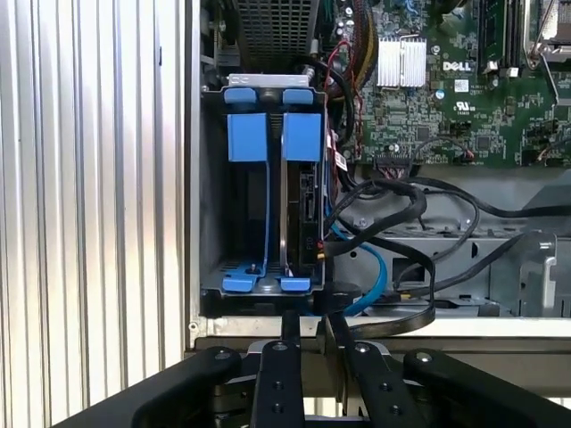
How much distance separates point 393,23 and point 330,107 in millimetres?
118

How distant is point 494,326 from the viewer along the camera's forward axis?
0.188 meters

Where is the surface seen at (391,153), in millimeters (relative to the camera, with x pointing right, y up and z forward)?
(100, 61, 330)

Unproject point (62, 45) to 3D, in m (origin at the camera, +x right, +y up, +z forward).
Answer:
(-0.222, 0.174, 0.349)

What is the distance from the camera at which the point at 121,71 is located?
1.160ft

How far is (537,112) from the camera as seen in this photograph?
0.331m

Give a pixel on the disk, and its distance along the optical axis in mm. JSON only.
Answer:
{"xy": [302, 215], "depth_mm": 202}

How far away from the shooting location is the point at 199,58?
181mm

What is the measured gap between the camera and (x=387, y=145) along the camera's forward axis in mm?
329

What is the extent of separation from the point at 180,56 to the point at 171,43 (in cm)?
1.6

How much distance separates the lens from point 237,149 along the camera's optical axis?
195 millimetres

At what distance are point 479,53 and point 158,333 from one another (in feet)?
1.368

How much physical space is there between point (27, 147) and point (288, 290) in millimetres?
327

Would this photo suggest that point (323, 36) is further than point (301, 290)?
Yes

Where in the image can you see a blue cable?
(382, 276)

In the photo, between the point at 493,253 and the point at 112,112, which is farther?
the point at 112,112

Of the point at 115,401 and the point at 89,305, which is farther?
the point at 89,305

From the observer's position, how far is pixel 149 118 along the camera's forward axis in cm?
35.8

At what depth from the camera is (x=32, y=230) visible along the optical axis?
35.7cm
